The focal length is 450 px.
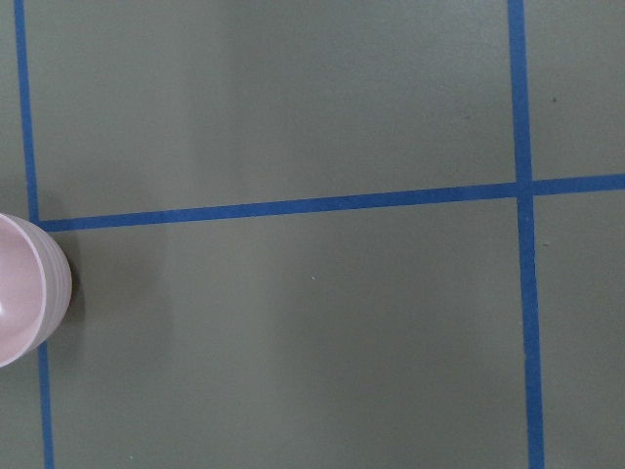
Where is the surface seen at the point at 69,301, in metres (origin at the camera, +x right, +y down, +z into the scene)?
(-0.195, 0.055, 0.361)

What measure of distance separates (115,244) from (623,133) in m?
0.378

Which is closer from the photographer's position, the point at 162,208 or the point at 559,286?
the point at 559,286

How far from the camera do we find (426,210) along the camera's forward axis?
0.315 metres

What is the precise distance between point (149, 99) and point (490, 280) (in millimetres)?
292

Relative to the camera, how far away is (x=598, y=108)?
0.289m

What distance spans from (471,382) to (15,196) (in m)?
0.401

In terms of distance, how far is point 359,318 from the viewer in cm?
32.8

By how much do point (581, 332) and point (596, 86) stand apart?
6.30 inches

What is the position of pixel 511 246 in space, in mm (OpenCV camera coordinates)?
(134, 9, 303)

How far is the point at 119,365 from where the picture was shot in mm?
374

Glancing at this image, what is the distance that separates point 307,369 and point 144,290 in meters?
0.147

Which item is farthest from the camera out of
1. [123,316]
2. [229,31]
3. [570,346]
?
[123,316]

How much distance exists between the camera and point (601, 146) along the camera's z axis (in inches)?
11.39

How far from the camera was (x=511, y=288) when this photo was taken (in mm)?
304

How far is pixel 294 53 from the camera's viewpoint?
333mm

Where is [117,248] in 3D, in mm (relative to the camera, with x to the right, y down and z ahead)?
(-161, 13, 371)

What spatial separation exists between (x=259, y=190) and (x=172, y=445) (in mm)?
219

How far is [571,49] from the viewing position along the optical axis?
291mm

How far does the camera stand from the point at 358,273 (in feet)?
1.073

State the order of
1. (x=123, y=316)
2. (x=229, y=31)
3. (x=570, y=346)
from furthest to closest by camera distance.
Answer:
(x=123, y=316) → (x=229, y=31) → (x=570, y=346)

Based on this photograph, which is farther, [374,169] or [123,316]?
[123,316]
